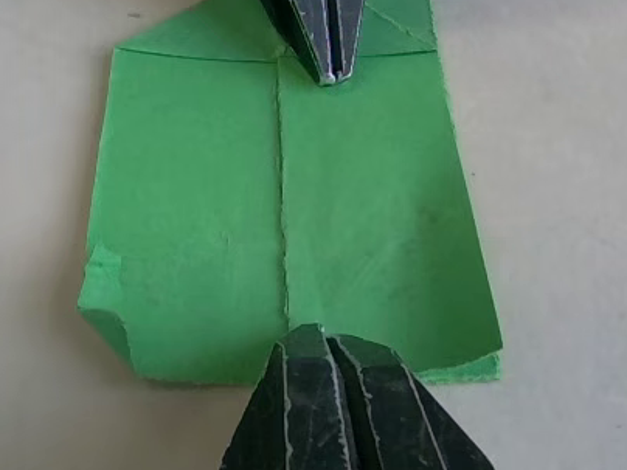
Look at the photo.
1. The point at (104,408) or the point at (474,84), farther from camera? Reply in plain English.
My answer is the point at (474,84).
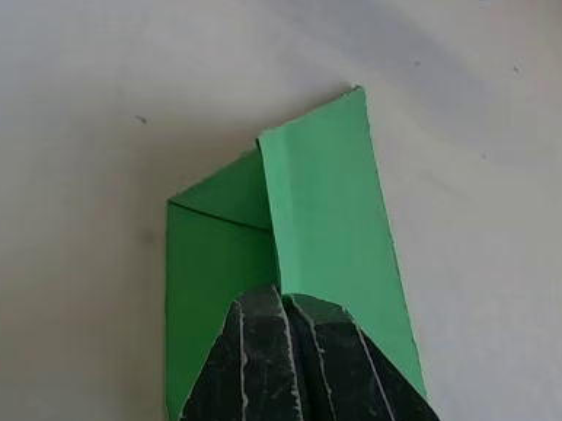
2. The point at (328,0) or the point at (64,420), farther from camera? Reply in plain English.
My answer is the point at (328,0).
